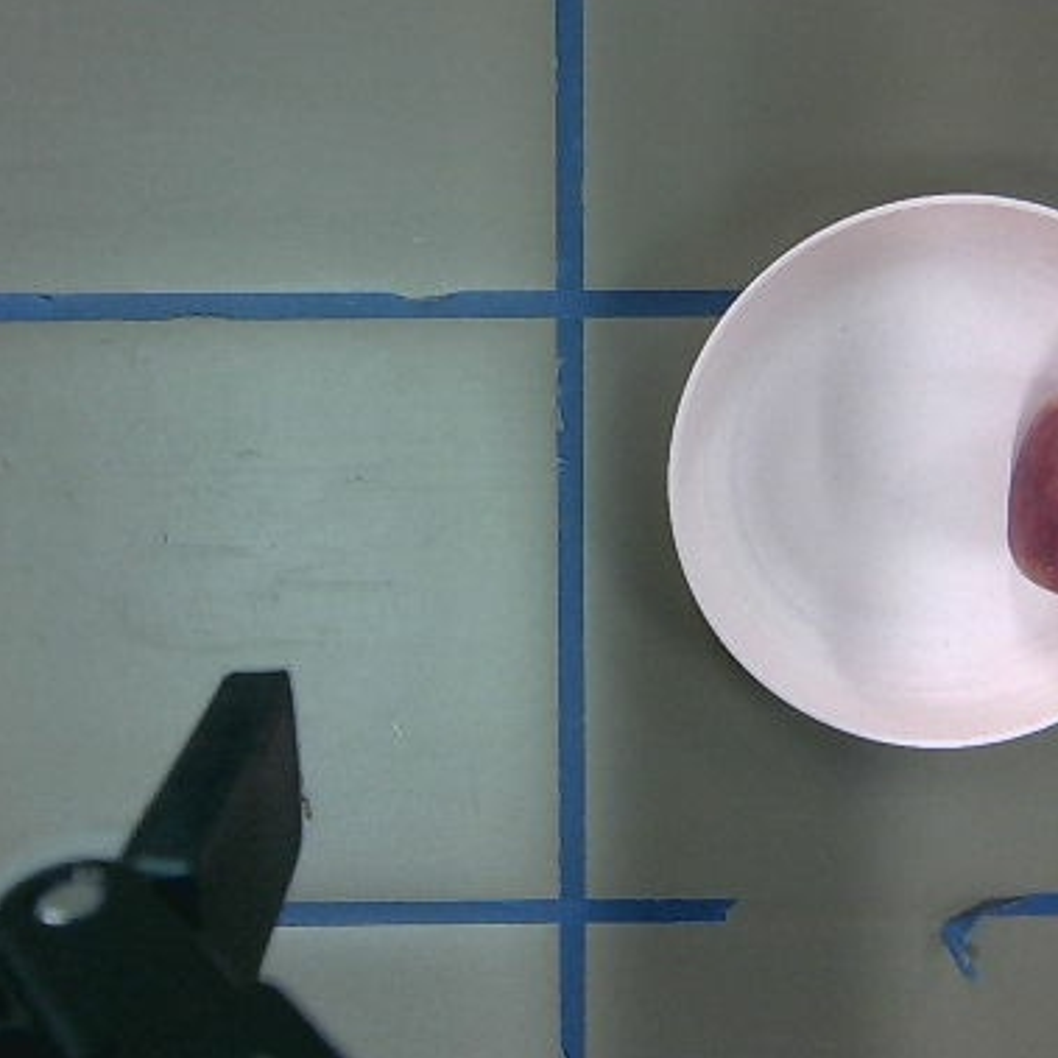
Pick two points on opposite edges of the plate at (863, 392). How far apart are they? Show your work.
True size ≈ 19.5 cm
Edge pixels: (871, 738), (1009, 200)
Size in the image = √((1009 - 871)² + (738 - 200)²) = 555 px
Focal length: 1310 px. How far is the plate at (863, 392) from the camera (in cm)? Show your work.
Distance from the camera = focal length × true size / size in the image = 1310 × 19.5 / 555 = 46.0 cm
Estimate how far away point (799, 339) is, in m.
0.46
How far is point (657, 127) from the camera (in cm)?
46.0
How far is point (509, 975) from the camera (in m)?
0.51
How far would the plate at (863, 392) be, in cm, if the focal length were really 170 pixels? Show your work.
Distance from the camera = focal length × true size / size in the image = 170 × 19.5 / 555 = 6.0 cm
